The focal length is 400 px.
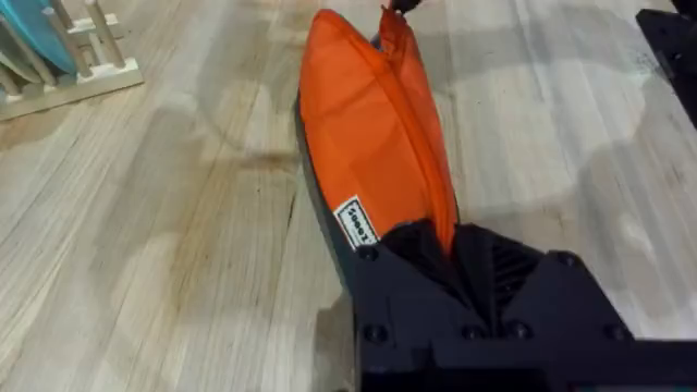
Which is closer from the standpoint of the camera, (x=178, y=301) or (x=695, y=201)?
(x=178, y=301)

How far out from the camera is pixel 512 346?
0.308 ft

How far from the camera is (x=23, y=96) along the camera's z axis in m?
0.300

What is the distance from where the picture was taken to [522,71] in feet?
1.345

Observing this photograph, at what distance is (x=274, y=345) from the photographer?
9.43 inches

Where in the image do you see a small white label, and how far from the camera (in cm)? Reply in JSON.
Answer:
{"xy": [356, 222], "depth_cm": 20.8}

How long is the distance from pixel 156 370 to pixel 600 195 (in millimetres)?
354

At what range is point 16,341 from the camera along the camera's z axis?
0.225 meters

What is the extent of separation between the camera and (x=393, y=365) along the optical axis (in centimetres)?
9.7

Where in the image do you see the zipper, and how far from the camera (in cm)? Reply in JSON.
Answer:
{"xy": [405, 103], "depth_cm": 20.8}

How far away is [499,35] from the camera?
1.443 ft

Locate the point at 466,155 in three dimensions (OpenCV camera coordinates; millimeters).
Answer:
(104, -38, 339)

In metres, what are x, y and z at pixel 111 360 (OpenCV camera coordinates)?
(-0.133, 0.092, 0.225)

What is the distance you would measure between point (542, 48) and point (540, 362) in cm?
43.6

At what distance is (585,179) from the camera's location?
341mm

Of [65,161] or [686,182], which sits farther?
[686,182]

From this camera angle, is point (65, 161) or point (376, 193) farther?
point (65, 161)

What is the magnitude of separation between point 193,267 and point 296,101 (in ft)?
0.539

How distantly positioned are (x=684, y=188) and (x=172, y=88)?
1.491 feet
